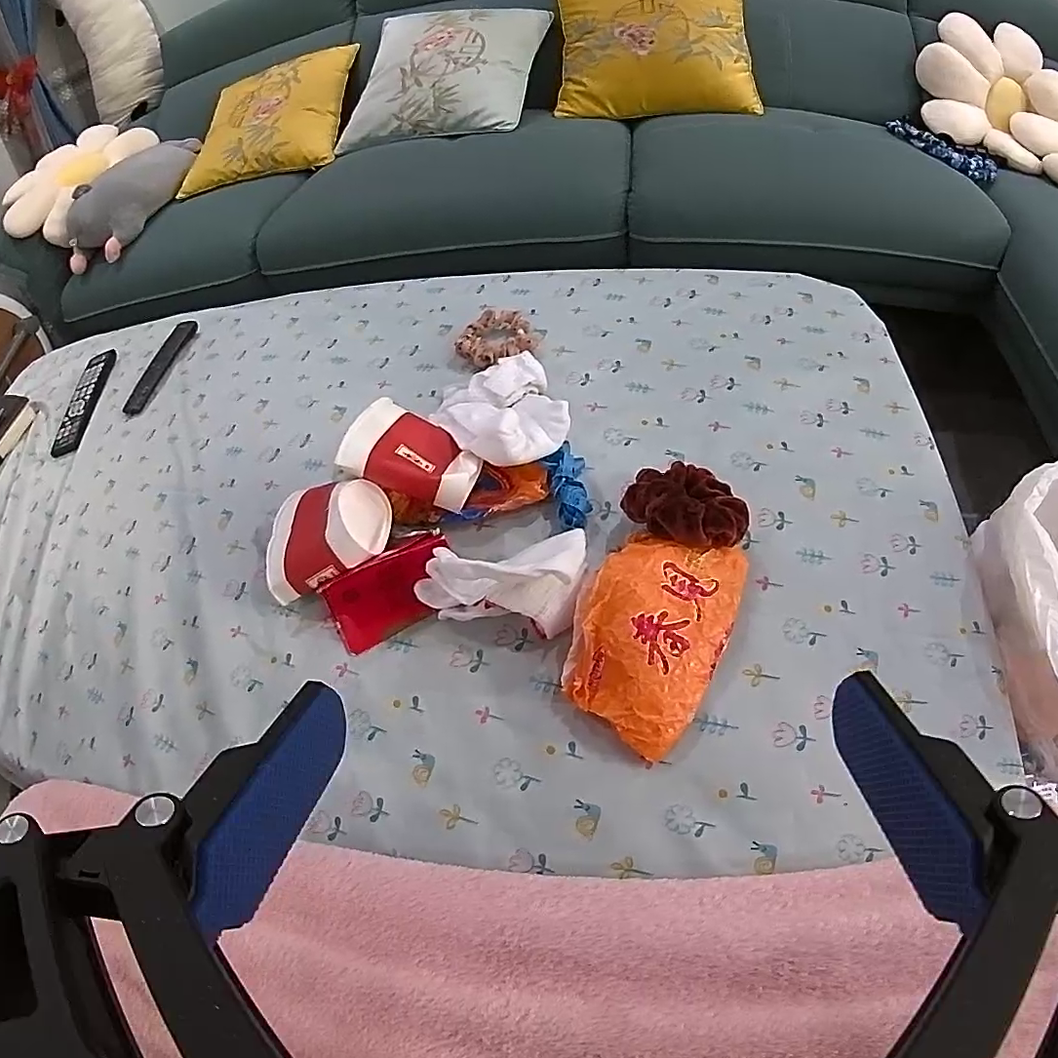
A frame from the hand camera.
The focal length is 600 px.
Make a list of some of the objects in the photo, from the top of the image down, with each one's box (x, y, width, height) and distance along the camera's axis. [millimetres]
white flower cushion: [335, 9, 218, 146]; 981 mm
yellow pillow: [177, 44, 182, 155]; 1040 mm
blue scrunchie: [885, 119, 114, 65]; 877 mm
brown scrunchie: [454, 308, 81, 61]; 539 mm
black remote control: [123, 321, 75, 94]; 607 mm
black remote control: [51, 349, 66, 109]; 532 mm
red paper cup: [335, 398, 147, 114]; 375 mm
blue scrunchie: [539, 442, 54, 87]; 409 mm
brown scrunchie: [621, 461, 128, 88]; 358 mm
orange plastic bag: [387, 462, 163, 64]; 422 mm
red paper cup: [266, 480, 125, 125]; 352 mm
red packet: [321, 531, 126, 123]; 368 mm
orange plastic bag: [563, 532, 185, 230]; 322 mm

